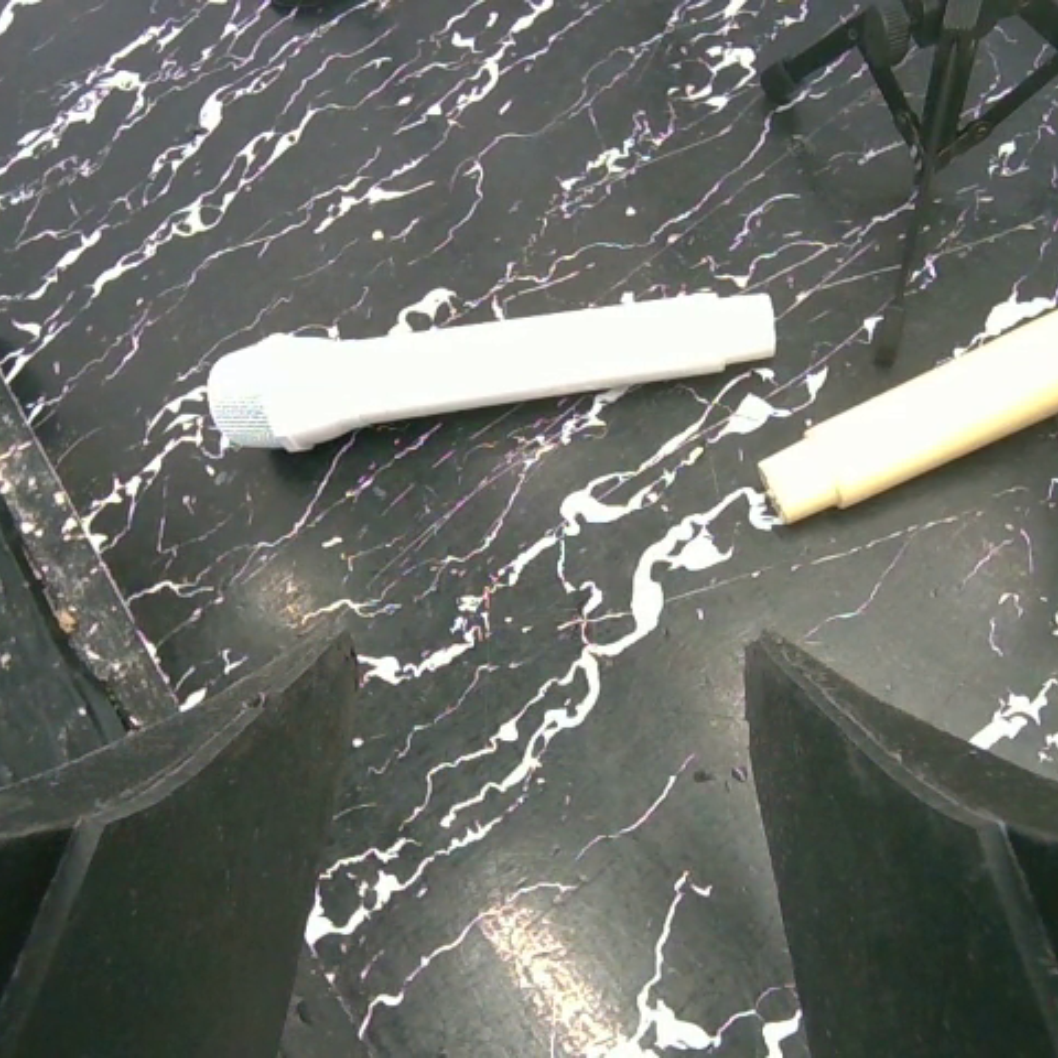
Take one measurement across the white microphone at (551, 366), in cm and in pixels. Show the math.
Real size: about 23.0 cm
Edge pixels: (210, 400), (774, 345)
Apparent size = sqrt((774 - 210)^2 + (400 - 345)^2) = 567 px
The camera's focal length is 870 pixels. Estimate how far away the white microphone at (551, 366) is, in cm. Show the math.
Depth = focal length * real size / apparent size = 870 * 23.0 / 567 = 35.3 cm
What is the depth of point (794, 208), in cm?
37.9
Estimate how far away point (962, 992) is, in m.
0.072
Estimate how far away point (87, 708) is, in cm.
36.7
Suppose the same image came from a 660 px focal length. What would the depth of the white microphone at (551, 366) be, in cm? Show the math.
Depth = focal length * real size / apparent size = 660 * 23.0 / 567 = 26.8 cm
